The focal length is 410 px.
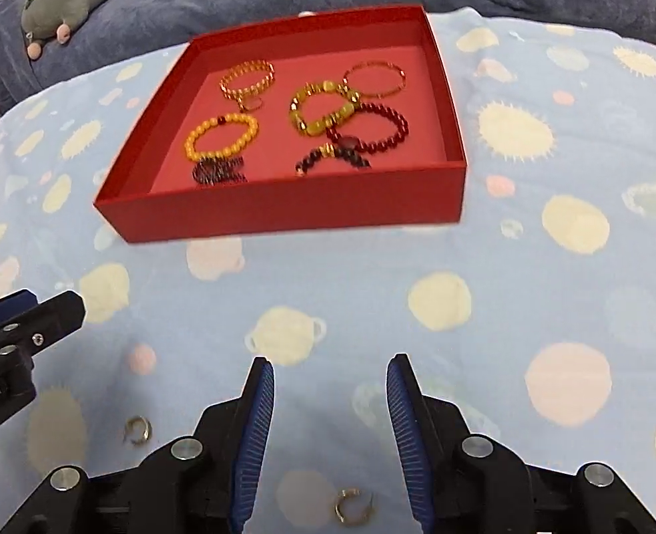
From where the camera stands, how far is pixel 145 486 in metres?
0.065

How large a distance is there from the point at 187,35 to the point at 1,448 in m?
0.930

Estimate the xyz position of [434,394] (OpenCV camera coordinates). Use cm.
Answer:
(5.2, 6.3, 19.3)

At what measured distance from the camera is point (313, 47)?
1.262ft

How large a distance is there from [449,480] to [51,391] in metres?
0.273

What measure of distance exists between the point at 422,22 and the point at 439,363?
31.2cm

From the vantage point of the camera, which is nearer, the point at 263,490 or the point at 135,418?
the point at 263,490

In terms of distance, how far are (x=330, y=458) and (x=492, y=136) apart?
0.804ft

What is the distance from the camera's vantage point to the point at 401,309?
0.730 ft

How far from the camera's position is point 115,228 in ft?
0.889

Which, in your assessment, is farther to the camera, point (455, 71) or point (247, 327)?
point (455, 71)

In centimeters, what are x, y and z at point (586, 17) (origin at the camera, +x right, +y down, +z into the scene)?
(57.7, -55.8, 66.7)

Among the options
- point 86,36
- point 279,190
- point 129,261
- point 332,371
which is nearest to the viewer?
point 332,371

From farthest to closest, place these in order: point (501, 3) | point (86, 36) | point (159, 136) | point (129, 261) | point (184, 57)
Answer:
point (86, 36) > point (501, 3) > point (184, 57) > point (159, 136) > point (129, 261)

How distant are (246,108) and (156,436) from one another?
11.29 inches

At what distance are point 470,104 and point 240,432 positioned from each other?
0.306 m

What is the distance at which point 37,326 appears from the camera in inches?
5.48

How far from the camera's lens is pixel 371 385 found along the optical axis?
0.666 feet

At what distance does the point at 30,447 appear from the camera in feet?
0.686

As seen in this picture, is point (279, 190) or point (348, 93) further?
point (348, 93)

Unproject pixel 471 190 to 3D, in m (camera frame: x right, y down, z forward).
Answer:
(0.094, -0.051, 0.258)

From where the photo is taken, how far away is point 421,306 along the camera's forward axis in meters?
0.221

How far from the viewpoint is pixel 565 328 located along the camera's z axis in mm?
196
